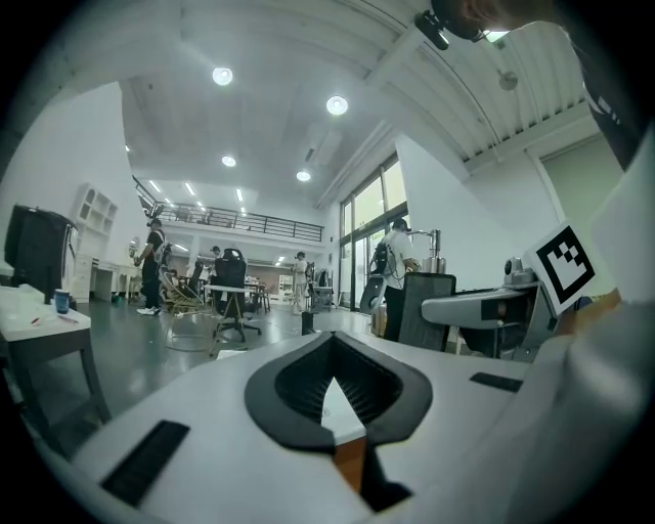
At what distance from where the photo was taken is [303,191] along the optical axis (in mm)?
6545

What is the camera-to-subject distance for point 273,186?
20.335 ft

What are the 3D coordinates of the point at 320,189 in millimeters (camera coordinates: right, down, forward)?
(-383, -3026, 6406)

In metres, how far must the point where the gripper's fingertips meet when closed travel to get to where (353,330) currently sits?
2.75

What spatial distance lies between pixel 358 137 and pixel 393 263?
4240 mm

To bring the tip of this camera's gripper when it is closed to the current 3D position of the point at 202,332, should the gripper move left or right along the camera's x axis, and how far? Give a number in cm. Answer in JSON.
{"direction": "left", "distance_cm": 172.3}

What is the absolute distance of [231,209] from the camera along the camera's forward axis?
5.78m

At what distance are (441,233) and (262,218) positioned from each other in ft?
20.12

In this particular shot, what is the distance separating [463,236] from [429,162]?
1.62 m

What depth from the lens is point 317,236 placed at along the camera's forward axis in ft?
22.39

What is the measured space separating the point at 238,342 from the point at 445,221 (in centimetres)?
342.4

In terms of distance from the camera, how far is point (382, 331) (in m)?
2.18

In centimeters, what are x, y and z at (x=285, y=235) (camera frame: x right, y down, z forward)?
(-185.9, -96.4, 626.0)

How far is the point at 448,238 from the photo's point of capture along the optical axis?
2080 millimetres

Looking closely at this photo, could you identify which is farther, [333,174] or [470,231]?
[333,174]

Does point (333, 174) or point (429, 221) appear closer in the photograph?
point (429, 221)

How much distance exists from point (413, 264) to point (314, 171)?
5337 mm

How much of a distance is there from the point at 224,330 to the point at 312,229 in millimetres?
5599

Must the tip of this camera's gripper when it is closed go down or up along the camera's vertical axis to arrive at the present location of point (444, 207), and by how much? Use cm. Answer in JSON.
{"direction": "up", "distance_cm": 91.4}

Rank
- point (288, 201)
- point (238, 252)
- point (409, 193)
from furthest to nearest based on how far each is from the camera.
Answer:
point (288, 201) > point (409, 193) > point (238, 252)

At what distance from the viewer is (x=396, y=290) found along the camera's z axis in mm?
1632

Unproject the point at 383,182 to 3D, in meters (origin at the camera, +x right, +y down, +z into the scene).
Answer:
(1.534, -2.187, 4.029)

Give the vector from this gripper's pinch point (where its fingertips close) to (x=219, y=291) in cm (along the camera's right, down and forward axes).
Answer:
(-139.1, 35.3, 157.1)

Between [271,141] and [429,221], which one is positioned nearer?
[429,221]

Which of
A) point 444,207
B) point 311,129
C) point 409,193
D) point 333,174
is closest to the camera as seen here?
point 444,207

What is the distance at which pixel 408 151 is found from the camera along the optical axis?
283.6cm

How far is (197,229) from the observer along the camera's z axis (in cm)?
457.4
